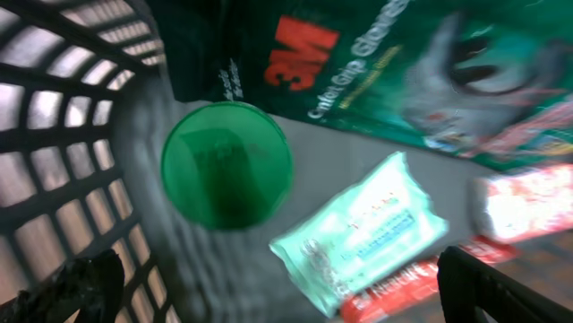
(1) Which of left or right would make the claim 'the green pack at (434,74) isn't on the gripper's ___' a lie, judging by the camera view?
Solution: Right
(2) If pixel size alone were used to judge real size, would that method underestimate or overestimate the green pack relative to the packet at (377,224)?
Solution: Overestimate
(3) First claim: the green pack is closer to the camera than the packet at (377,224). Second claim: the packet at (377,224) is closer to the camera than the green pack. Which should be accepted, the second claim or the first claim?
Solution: The first claim
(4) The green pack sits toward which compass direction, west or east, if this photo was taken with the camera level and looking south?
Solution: West
